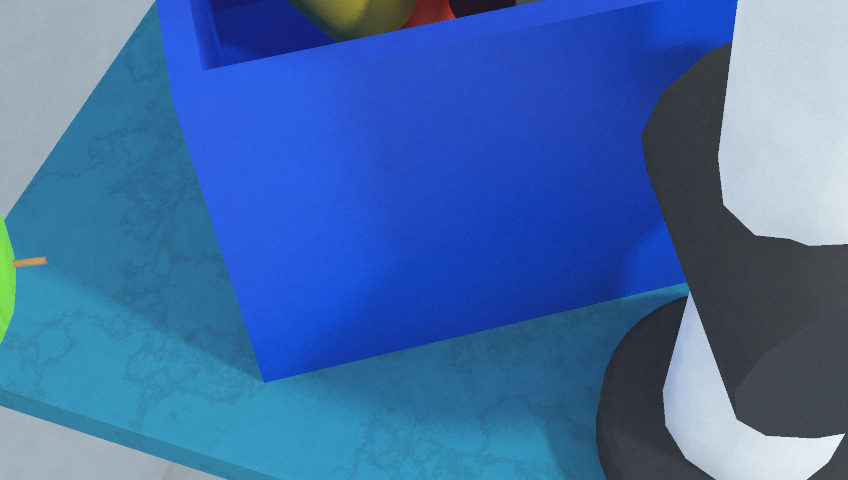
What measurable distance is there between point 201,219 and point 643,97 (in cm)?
29.1

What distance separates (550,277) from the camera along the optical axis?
1.949ft

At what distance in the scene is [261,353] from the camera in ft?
1.916

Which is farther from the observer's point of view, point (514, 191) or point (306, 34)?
point (306, 34)

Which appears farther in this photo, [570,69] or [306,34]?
[306,34]

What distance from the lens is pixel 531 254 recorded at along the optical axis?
0.572m

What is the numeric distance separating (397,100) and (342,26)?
8.39 inches

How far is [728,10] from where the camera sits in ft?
1.522

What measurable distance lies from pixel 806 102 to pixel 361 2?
36.0 centimetres

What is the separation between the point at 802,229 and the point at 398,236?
8.34 inches

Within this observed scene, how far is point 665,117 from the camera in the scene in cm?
43.8

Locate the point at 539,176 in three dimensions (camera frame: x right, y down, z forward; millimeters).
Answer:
(53, -29, 522)

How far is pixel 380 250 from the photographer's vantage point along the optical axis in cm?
53.8

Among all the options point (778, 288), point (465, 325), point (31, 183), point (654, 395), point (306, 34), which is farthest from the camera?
point (306, 34)

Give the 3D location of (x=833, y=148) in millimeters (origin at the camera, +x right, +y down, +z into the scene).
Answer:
(118, -26, 331)

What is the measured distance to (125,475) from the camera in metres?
1.454

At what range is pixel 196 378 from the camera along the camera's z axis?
61.1 cm

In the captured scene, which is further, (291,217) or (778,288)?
(291,217)

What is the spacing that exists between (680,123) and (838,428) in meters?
0.130

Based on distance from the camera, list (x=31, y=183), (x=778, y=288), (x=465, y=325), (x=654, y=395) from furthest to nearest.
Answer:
(x=31, y=183)
(x=465, y=325)
(x=654, y=395)
(x=778, y=288)

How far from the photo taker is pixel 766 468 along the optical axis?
0.505m

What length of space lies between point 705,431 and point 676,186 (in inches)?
5.21

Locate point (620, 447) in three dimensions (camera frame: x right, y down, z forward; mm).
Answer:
(93, 98, 540)
